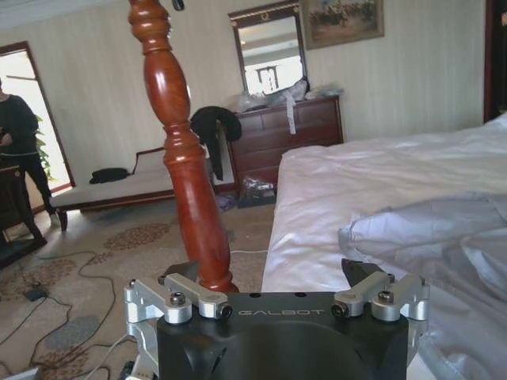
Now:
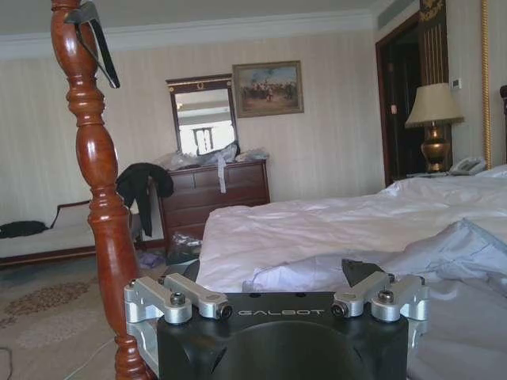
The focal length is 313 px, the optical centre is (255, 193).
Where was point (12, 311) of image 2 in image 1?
[109, 247]
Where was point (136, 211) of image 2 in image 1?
[207, 156]
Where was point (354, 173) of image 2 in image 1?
[444, 106]
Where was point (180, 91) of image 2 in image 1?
[243, 25]
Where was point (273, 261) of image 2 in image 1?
[372, 206]
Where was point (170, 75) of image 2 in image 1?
[233, 8]
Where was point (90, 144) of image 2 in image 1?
[159, 74]
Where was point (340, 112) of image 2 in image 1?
[430, 31]
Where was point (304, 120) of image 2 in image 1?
[384, 45]
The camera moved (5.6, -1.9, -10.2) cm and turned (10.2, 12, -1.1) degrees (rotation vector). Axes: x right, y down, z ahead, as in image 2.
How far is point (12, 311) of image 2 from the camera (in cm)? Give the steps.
In image 1: (109, 247)
Lens distortion: small
Without the rotation = (109, 247) rotated by (-10.2, -12, 1.1) degrees = (6, 315)
Shift in x = 6 − 12 = -6 px, too small to triangulate
Depth by eye ≈ 231.4 cm
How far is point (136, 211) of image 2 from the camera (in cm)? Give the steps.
In image 1: (207, 156)
Lens distortion: small
Without the rotation = (207, 156) rotated by (-10.2, -12, 1.1) degrees = (137, 210)
Shift in x = 137 − 136 = 1 px, too small to triangulate
Depth by eye ≈ 296.4 cm
